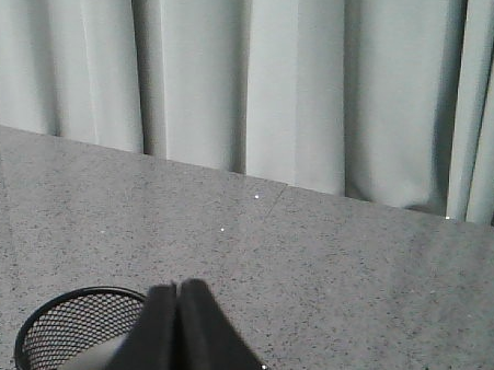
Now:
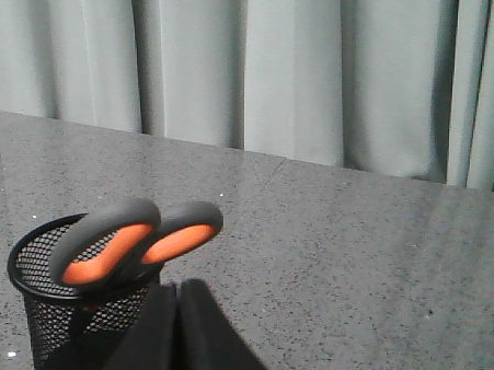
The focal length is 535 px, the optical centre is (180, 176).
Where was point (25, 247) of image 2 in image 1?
[31, 328]
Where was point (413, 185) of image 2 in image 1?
[413, 219]
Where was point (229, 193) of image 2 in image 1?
[230, 227]
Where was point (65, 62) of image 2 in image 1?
[66, 80]
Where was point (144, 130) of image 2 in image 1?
[145, 150]
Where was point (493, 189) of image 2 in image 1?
[492, 224]
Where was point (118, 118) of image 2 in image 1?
[120, 136]
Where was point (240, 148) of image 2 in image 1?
[242, 172]
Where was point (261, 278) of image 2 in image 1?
[262, 329]
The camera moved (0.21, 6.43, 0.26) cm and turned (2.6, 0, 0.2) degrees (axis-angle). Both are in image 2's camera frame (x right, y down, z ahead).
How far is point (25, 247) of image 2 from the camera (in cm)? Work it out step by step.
In image 1: (31, 328)
Lens distortion: small
Corrected for the turn = (31, 328) rotated by (-2.6, 0, -0.2) degrees = (29, 355)
Parallax in y = 355 − 247 = 108 px
Pixels from centre = 355 − 176 = 179 px
Depth = (focal length × move down − pixels from centre × move ahead) / parallax = (535 × 6.43 − 179 × 0.26) / 108 = (3440.05 − 46.54) / 108 = 3393.51 / 108 = 31.4 cm
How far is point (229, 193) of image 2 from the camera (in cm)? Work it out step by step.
In image 1: (230, 227)
Lens distortion: small
Corrected for the turn = (230, 227) rotated by (-2.6, 0, -0.2) degrees = (230, 251)
Parallax in y = 251 − 193 = 58 px
Pixels from centre = 251 − 176 = 75 px
Depth = (focal length × move down − pixels from centre × move ahead) / parallax = (535 × 6.43 − 75 × 0.26) / 58 = (3440.05 − 19.5) / 58 = 3420.55 / 58 = 59.0 cm
